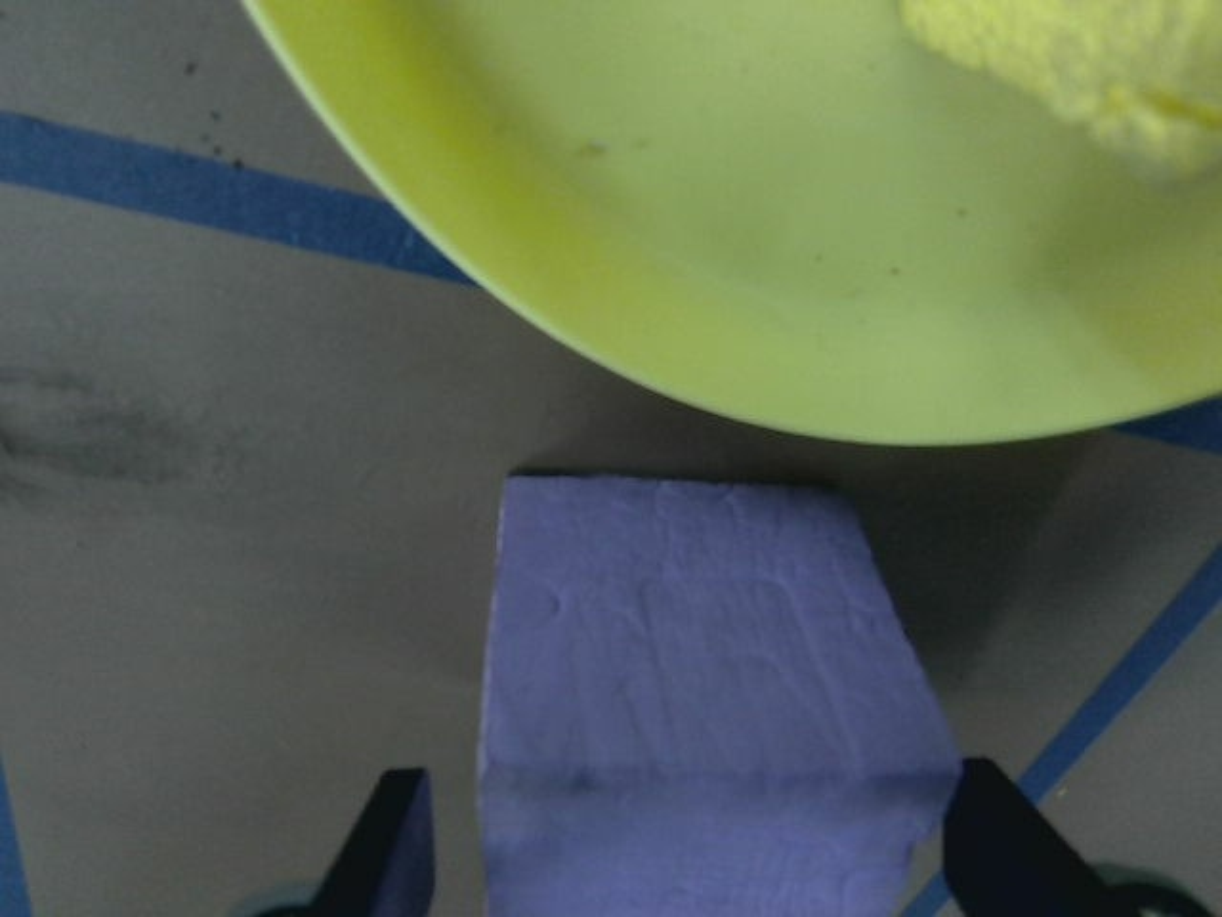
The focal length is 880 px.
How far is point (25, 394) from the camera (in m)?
0.142
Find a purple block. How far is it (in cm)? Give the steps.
Position in the image: (697, 709)
Edge pixels: (484, 696), (934, 696)
Span in pixels = 934 - 484 = 450 px
Actual span ≈ 6.1 cm
Distance from the camera = focal length * actual span / span in pixels = 880 * 6.1 / 450 = 11.9 cm
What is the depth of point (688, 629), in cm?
12.6
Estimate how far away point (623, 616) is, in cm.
12.7
